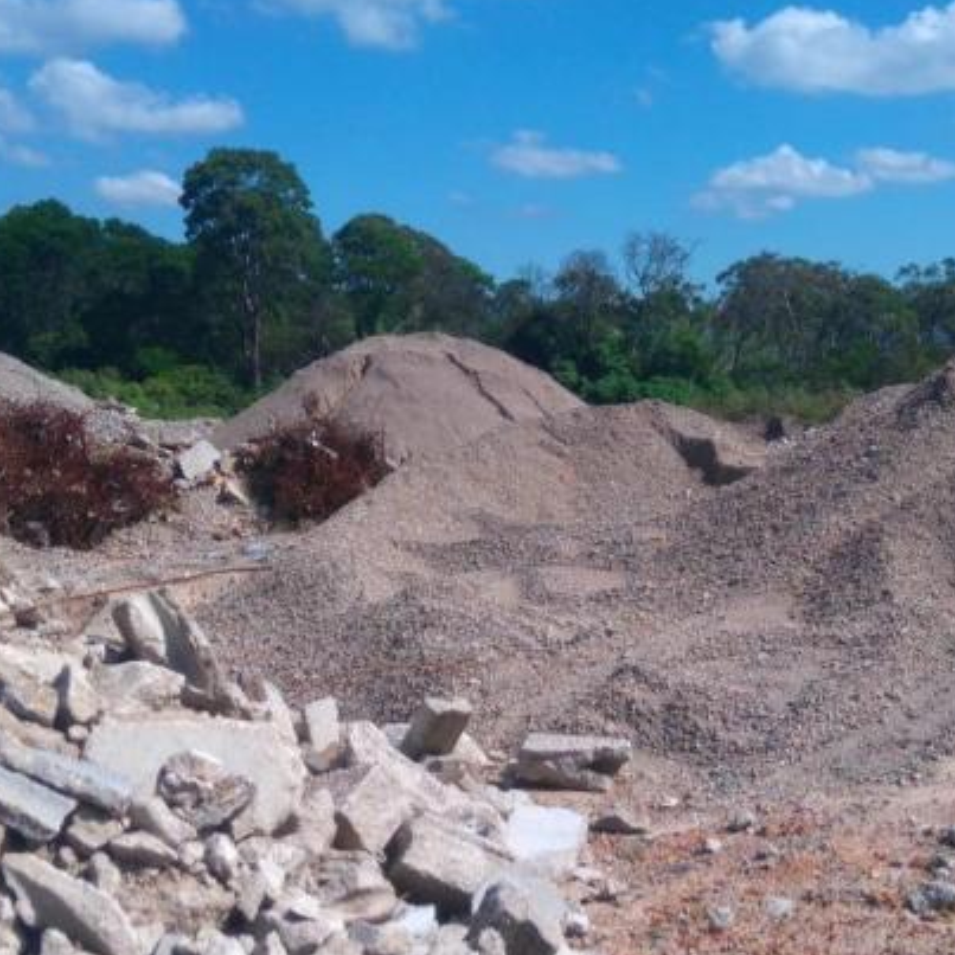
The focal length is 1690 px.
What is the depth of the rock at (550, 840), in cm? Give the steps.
Edge pixels: (502, 832), (589, 832)
Physical span ≈ 30.0 cm
Apparent span = 589 - 502 = 87 px
Depth = focal length · physical span / apparent span = 1690 · 30.0 / 87 = 582.8 cm
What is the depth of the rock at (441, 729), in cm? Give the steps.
Edge pixels: (401, 749), (471, 706)
Physical span ≈ 33.5 cm
Apparent span = √((471 - 401)² + (749 - 706)²) = 82 px
Depth = focal length · physical span / apparent span = 1690 · 33.5 / 82 = 690.4 cm
